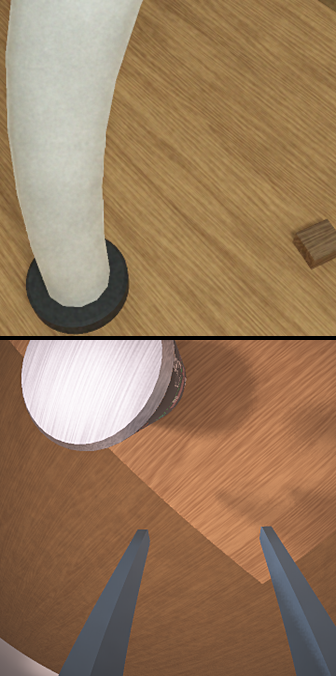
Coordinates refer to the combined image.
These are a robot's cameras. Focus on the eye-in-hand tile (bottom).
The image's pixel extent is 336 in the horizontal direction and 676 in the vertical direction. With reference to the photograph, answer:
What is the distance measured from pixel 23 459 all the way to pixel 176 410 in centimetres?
104.1

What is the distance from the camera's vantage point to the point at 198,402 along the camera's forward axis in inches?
6.58

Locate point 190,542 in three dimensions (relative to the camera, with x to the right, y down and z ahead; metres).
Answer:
(0.100, 0.164, 1.005)

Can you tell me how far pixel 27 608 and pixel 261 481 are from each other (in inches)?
87.69

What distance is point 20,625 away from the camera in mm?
1902

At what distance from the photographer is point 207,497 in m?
0.21

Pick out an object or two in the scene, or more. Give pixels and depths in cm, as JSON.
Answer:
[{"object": "can", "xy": [100, 368], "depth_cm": 6.8}]

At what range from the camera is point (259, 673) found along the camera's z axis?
190.7 centimetres

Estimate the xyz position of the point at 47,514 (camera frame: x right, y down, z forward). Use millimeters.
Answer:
(-639, 43, 1032)

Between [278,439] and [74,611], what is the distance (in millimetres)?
1749

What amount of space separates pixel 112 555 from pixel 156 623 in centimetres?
64.8

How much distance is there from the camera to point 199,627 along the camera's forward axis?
1361mm

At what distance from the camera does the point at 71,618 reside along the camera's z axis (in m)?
1.52

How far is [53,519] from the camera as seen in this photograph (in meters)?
1.04

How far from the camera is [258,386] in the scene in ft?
0.50
